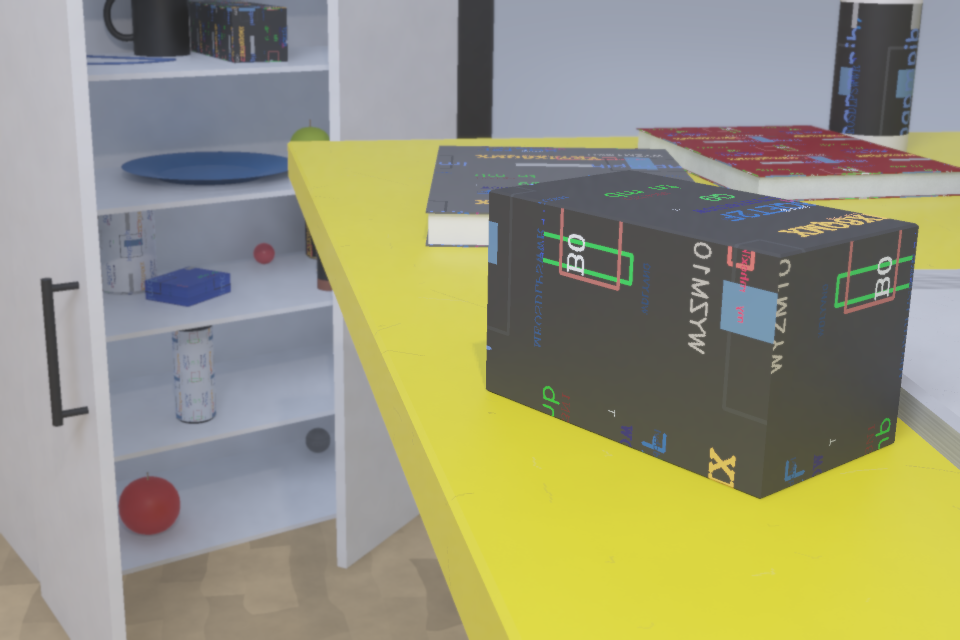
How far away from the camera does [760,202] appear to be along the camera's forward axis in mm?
420

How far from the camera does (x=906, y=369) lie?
0.477m

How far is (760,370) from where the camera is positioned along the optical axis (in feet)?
1.182

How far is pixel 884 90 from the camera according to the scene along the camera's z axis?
3.216ft

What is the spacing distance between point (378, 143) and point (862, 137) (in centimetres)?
37.6

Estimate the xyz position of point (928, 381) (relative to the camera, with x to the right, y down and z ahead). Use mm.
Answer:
(162, 22, 464)

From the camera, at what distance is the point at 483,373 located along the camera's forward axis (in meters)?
0.474

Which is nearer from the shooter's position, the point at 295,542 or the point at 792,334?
the point at 792,334

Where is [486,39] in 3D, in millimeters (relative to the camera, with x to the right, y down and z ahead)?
(15, -627, 2877)

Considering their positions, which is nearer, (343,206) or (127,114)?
(343,206)

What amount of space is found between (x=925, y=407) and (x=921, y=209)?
40.7 centimetres

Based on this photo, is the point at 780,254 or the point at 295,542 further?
the point at 295,542

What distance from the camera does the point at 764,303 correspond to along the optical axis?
35.5cm

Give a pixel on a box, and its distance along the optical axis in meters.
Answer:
(701, 322), 0.374 meters

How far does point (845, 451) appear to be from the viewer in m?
0.393

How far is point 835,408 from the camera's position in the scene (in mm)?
384

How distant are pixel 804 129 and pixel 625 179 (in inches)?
23.44

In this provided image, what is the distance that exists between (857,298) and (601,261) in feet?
0.254
